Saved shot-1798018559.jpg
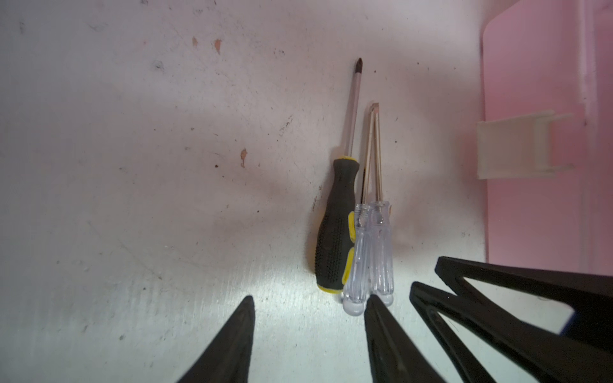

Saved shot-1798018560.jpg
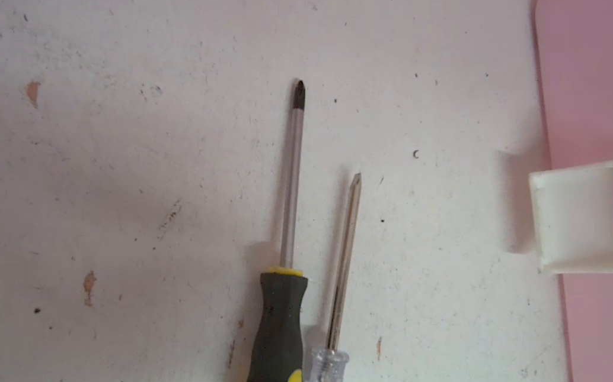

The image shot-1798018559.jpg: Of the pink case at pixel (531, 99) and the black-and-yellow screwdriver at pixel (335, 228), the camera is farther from the pink case.
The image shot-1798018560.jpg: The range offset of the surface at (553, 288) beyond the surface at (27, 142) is 10 cm.
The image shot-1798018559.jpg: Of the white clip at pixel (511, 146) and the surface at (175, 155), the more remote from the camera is the white clip at pixel (511, 146).
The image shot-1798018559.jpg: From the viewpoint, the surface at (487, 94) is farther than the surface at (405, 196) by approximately 3 cm.
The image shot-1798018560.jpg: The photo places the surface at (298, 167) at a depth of 17 cm.
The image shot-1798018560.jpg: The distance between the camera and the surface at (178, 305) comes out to 14 cm.
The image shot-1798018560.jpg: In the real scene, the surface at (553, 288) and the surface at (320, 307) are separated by 15 cm, point to point.
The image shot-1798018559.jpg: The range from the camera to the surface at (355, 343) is 17 cm.
